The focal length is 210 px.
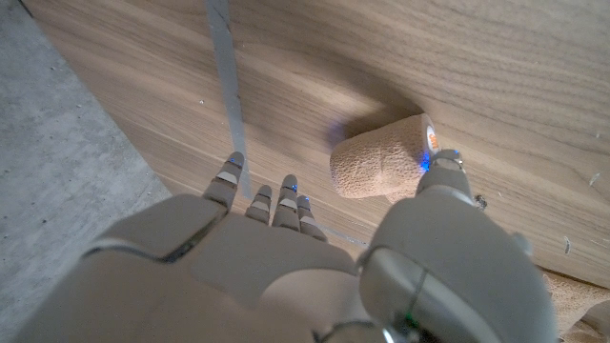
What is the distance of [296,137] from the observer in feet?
0.719

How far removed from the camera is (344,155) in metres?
0.164

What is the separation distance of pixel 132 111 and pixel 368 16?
0.322m

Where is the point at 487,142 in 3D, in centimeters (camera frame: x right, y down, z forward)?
(13.1, -2.5, 15.5)

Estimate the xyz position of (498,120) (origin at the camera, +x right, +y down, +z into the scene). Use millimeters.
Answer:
(127, -36, 141)

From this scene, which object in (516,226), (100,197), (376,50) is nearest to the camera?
(376,50)

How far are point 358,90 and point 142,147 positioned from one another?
0.390 meters

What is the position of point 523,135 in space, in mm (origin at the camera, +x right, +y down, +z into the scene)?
(145, -27, 143)

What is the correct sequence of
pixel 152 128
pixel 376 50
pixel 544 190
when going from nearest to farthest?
pixel 376 50 < pixel 544 190 < pixel 152 128

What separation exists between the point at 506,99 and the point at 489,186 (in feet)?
0.279

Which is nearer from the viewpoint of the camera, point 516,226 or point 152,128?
point 516,226

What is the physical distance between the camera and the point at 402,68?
13.5 centimetres

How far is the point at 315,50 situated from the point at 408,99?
7.3cm

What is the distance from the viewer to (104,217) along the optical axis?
1.233ft

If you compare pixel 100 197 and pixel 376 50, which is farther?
pixel 100 197

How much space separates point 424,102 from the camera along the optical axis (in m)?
0.148

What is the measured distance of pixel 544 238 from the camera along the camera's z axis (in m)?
0.216

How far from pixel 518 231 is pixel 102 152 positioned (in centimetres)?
55.9

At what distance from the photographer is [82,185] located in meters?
0.320

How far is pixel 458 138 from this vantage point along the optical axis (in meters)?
0.160

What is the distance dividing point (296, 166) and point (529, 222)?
241 millimetres

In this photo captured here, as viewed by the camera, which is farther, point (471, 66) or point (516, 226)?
point (516, 226)

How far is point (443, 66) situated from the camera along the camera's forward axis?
0.417ft
